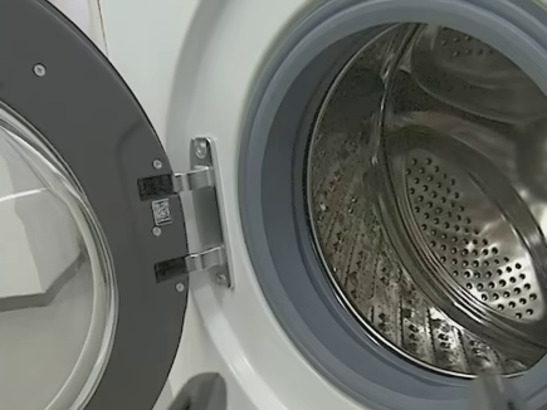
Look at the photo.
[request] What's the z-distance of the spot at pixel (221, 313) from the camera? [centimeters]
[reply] roughly 60.1 cm
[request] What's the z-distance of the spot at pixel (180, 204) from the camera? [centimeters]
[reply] roughly 54.2 cm
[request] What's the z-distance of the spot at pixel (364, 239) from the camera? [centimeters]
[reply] roughly 71.2 cm
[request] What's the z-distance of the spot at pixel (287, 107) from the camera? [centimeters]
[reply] roughly 50.4 cm
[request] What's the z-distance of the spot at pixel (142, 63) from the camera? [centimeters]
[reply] roughly 55.5 cm
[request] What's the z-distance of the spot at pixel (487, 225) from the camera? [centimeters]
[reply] roughly 75.2 cm
